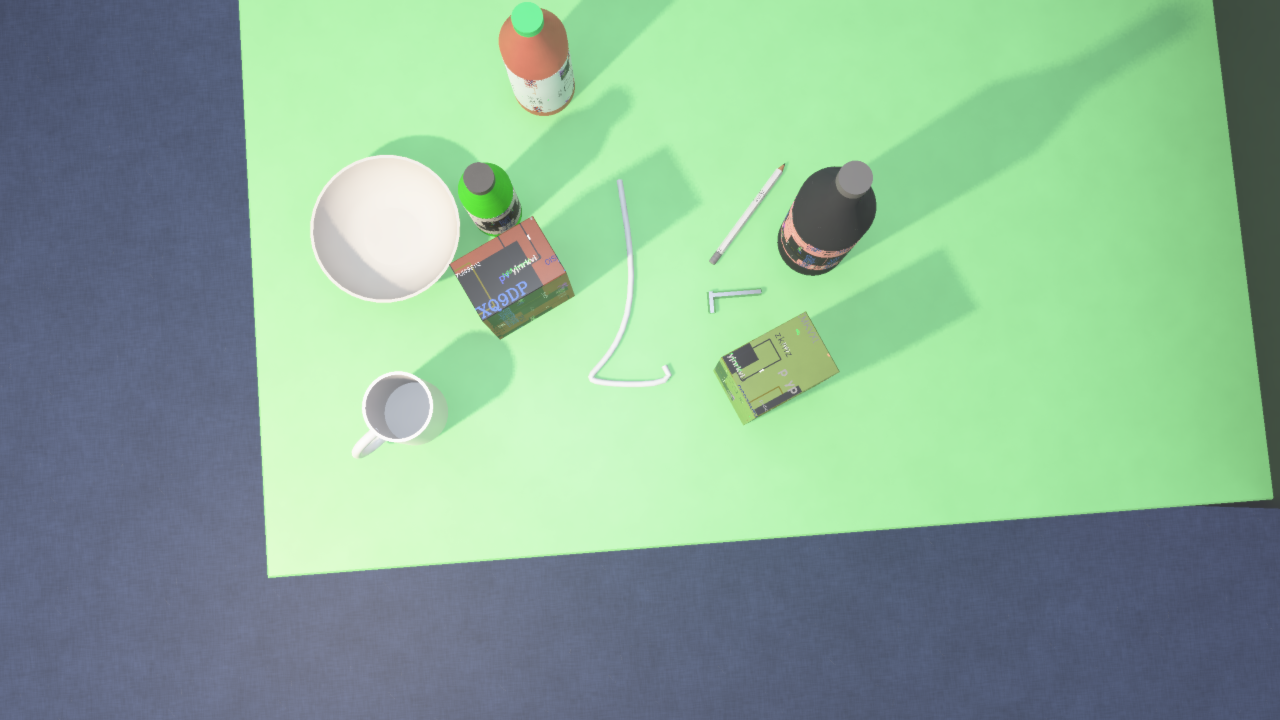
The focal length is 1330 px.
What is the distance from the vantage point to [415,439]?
1347mm

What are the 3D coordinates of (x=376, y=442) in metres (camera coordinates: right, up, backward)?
(-0.277, -0.087, -1.401)

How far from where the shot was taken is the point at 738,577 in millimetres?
2302

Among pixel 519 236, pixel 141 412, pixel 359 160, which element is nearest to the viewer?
pixel 519 236

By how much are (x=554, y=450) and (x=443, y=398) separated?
0.13 m

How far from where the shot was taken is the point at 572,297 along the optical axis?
1.44 meters

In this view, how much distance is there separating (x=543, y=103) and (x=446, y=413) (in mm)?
346

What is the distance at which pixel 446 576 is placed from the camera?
7.557ft

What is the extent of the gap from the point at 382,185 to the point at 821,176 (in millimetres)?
491

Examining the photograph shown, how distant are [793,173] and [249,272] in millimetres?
1244

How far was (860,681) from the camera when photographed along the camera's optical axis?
2284mm

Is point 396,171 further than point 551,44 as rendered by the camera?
Yes

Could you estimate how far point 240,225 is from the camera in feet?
7.75

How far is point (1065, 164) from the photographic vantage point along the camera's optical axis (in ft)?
4.78

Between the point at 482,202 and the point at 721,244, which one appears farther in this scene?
the point at 721,244

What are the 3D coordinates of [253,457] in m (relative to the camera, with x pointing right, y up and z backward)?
(-0.675, -0.170, -2.324)

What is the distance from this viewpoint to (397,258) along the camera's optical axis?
1.45m

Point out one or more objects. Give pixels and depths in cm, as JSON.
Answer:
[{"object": "hex key", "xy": [729, 294], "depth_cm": 143.8}, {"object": "bowl", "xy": [385, 228], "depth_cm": 144.9}]
